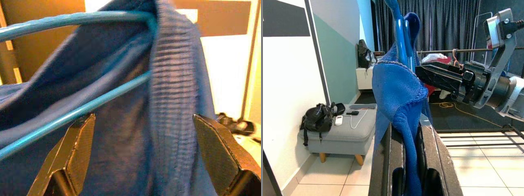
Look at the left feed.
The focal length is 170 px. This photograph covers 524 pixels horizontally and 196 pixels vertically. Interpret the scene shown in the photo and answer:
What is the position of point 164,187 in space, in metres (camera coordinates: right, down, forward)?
(0.025, 0.068, 0.118)

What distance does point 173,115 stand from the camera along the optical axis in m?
0.107

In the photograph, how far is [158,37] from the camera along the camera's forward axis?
9.9 centimetres

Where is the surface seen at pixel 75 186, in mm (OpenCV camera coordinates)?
(-24, 40, 71)

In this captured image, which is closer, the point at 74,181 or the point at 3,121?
the point at 74,181

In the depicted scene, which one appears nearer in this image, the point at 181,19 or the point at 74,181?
the point at 74,181

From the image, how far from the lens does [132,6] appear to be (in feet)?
0.324

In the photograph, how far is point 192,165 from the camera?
10.7 centimetres

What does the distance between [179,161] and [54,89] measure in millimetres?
95

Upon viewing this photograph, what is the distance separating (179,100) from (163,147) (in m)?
0.035

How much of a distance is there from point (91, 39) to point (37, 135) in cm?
6.3

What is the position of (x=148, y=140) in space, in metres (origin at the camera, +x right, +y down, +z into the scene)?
(0.014, 0.035, 0.123)

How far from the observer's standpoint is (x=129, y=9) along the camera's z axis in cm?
10.0

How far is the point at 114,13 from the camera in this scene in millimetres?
96

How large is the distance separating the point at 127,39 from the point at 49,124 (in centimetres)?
7.0

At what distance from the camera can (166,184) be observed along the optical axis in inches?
4.60

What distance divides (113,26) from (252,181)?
0.103 m

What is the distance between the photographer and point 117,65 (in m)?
0.108

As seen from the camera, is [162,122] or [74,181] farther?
[162,122]

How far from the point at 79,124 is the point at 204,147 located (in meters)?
0.071

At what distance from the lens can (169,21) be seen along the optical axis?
97 mm
